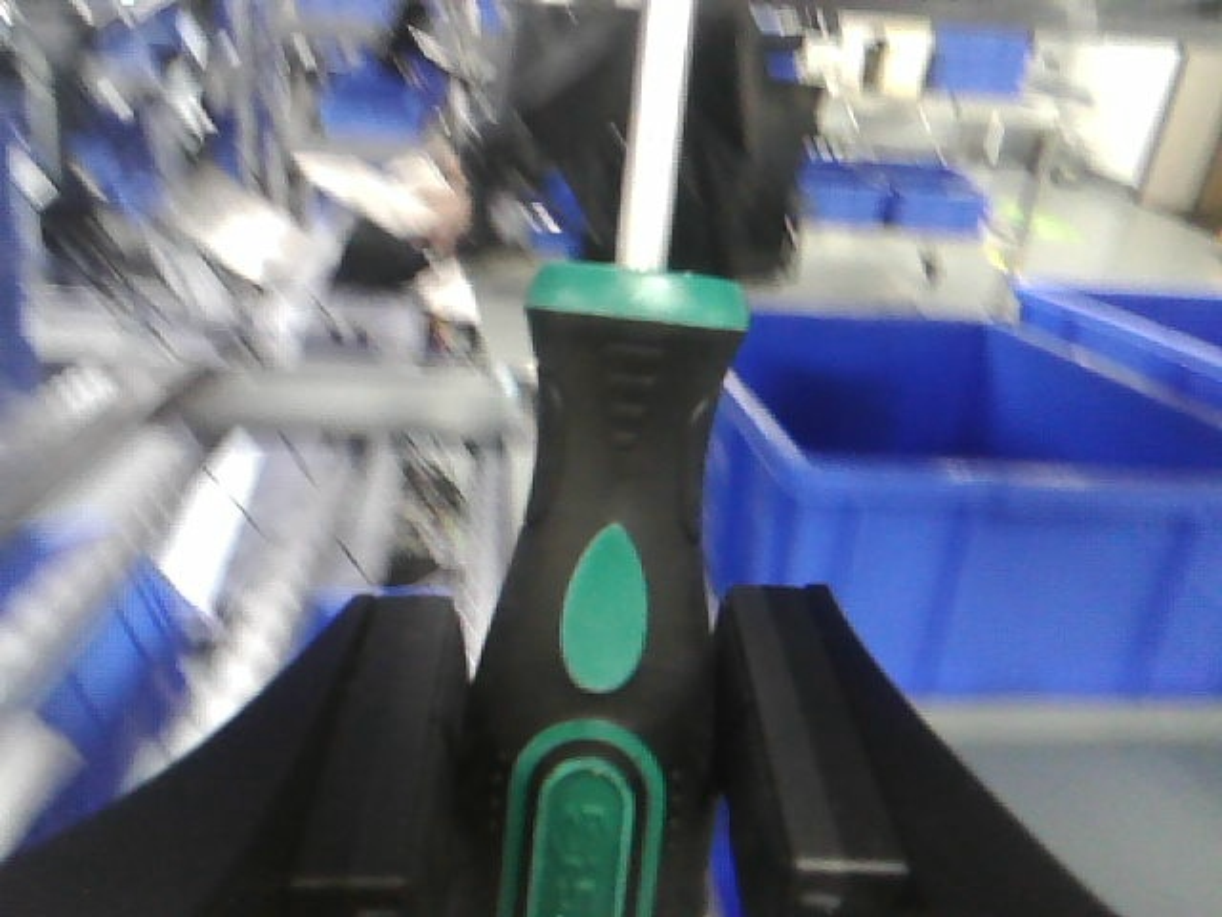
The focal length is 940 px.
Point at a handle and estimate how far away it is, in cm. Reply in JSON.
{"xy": [592, 692], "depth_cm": 9.7}
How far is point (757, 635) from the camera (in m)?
0.103
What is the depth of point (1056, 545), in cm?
53.8
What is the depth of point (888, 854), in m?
0.071
